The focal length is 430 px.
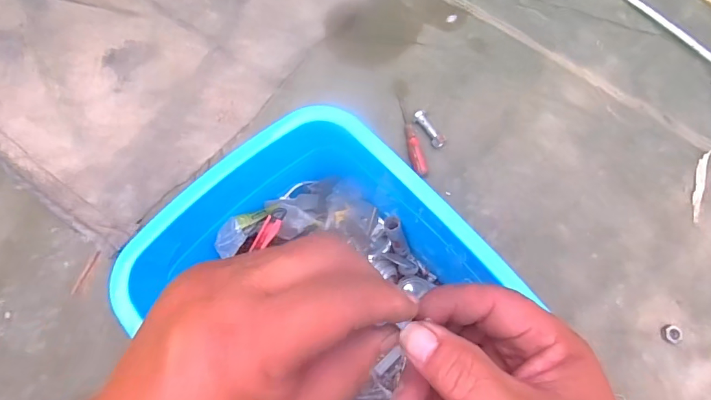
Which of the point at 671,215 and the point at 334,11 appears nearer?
the point at 671,215

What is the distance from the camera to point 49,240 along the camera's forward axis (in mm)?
636

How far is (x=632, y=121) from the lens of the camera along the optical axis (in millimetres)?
594

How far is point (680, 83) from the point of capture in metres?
0.596

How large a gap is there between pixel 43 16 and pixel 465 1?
66.1cm

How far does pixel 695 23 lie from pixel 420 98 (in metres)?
0.432

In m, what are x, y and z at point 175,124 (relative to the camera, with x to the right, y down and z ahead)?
(-0.262, -0.112, 0.671)

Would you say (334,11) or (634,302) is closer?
(634,302)

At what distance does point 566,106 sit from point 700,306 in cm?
32.4

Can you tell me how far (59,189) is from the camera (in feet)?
2.173

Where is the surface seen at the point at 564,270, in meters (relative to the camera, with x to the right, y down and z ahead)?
(0.285, 0.096, 0.563)

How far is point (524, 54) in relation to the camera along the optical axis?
64.1cm

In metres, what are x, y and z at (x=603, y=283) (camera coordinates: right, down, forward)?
(0.334, 0.112, 0.551)

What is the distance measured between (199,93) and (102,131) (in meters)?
0.149

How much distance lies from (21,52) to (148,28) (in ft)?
0.622

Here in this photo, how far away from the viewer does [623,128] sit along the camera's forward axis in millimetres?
593

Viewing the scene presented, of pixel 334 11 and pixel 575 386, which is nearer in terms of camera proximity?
pixel 575 386

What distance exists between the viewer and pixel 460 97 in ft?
2.088

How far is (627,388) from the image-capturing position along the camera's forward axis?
513 mm

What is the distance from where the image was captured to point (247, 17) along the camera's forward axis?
708 mm

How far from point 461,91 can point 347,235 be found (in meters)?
0.285

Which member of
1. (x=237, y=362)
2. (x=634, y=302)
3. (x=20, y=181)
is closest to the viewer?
(x=237, y=362)

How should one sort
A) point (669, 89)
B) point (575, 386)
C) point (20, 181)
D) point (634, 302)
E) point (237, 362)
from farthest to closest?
1. point (20, 181)
2. point (669, 89)
3. point (634, 302)
4. point (575, 386)
5. point (237, 362)
